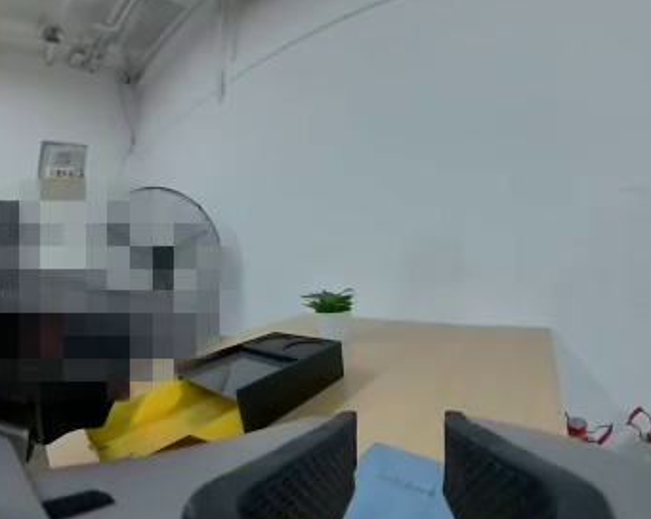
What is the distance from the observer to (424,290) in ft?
3.108

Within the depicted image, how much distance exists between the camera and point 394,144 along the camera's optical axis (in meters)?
1.002

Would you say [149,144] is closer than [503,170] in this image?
No

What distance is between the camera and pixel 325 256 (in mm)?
1214

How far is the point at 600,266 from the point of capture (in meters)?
0.585

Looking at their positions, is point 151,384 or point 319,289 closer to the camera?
point 151,384

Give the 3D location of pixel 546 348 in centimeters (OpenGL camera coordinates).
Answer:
(52.5, -21.8, -54.5)

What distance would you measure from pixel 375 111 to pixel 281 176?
530 mm

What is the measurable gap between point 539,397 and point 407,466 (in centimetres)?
26.7

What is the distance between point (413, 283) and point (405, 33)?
0.987 m

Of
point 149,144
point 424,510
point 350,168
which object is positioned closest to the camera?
point 424,510

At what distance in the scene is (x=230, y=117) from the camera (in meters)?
1.650

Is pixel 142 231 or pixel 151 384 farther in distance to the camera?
pixel 142 231

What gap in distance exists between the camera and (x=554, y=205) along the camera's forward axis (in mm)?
669

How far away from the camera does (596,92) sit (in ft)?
1.830

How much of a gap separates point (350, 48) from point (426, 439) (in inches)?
55.46

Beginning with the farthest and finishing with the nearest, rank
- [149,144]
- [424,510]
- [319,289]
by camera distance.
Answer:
1. [149,144]
2. [319,289]
3. [424,510]

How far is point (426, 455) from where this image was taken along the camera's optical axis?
30.0 cm

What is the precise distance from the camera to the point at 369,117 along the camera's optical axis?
1.067m

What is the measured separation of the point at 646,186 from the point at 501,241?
0.479 meters

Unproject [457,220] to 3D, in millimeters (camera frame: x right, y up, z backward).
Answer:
(419, 132, -865)

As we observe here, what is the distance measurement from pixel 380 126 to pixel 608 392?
1.213 meters

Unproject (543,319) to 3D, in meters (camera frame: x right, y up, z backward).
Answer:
(0.644, -0.182, -0.696)
